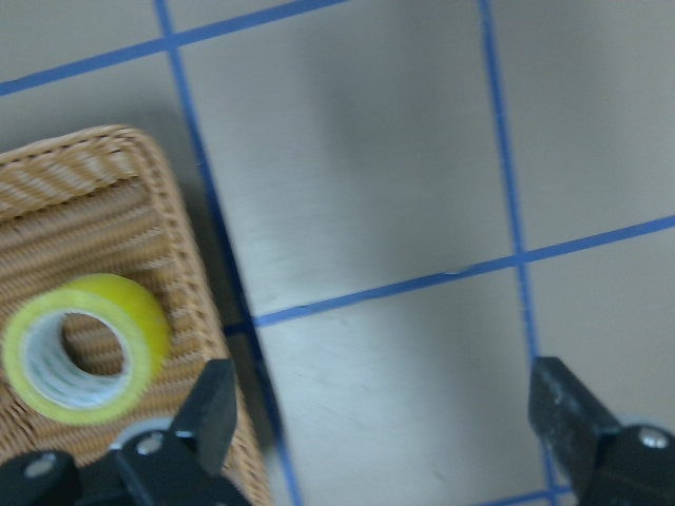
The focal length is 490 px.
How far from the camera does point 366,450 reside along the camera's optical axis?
459 millimetres

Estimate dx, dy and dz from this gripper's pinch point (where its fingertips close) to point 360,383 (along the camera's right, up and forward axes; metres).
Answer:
(0.001, -0.080, 0.285)

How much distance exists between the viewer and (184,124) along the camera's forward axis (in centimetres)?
39.2

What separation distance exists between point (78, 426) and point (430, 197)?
0.371 meters

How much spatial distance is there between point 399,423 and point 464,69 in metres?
0.312

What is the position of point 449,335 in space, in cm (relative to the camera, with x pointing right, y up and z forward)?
(9.2, -7.5, 43.6)

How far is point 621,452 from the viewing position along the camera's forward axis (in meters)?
0.095

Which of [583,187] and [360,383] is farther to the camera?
[360,383]

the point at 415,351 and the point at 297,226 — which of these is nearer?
the point at 297,226

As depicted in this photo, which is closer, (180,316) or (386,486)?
(180,316)

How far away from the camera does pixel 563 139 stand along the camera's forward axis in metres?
0.401

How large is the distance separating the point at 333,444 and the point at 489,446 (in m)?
0.146

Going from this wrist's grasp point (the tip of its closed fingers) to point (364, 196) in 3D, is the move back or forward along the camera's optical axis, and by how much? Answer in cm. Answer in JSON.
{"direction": "forward", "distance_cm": 24.8}

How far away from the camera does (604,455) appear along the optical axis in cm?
10.2

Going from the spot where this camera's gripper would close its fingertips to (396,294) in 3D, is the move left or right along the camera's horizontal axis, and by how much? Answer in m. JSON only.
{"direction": "right", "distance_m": 0.032}

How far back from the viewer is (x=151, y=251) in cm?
40.7

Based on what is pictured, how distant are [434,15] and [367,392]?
32.0cm

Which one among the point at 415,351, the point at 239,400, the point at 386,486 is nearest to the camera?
the point at 239,400

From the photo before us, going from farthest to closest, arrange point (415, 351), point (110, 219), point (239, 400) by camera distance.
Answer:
1. point (415, 351)
2. point (110, 219)
3. point (239, 400)

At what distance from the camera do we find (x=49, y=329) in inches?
15.47

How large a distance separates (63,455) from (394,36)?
1.195 feet

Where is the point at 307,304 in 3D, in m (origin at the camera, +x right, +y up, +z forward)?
(-0.033, -0.046, 0.427)

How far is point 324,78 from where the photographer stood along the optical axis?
38.7 cm

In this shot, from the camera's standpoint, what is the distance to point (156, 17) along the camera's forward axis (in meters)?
0.376

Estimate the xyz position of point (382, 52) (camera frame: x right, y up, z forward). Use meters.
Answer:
(0.028, 0.155, 0.384)

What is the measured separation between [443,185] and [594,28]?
16.6 centimetres

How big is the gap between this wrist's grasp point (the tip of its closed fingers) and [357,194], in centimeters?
26.2
